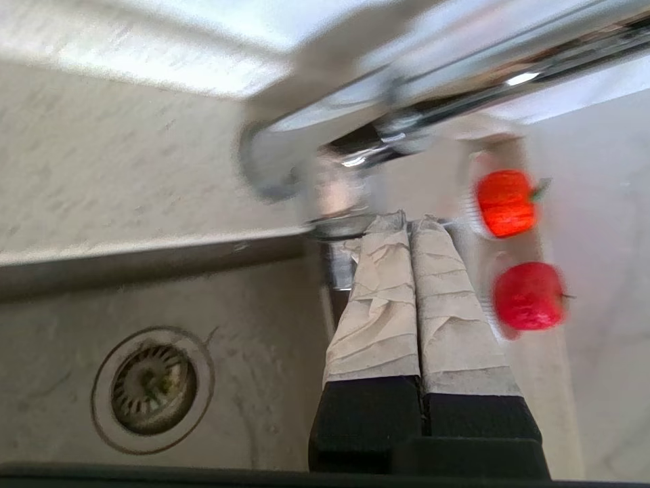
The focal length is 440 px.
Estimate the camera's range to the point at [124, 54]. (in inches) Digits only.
8.5
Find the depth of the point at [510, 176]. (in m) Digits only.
0.487
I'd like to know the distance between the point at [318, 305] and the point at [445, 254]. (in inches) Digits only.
19.5
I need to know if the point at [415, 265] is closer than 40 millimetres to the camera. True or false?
False.
